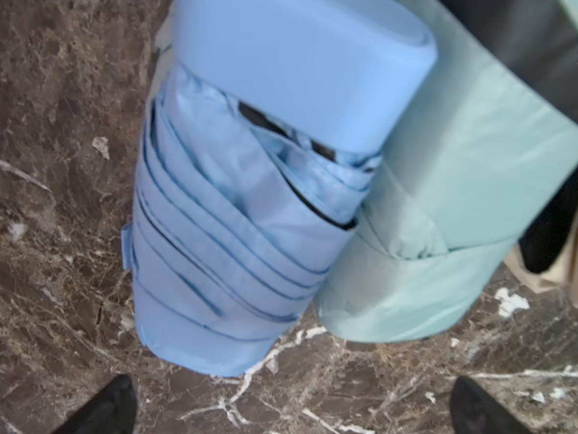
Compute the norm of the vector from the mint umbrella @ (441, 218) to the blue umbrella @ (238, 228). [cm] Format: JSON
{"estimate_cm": 5.6}

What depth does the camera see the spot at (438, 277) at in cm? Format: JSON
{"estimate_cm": 10.4}

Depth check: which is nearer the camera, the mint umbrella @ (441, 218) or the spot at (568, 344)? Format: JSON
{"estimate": "mint umbrella @ (441, 218)"}

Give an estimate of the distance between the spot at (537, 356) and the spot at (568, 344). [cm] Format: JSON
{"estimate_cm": 1.7}

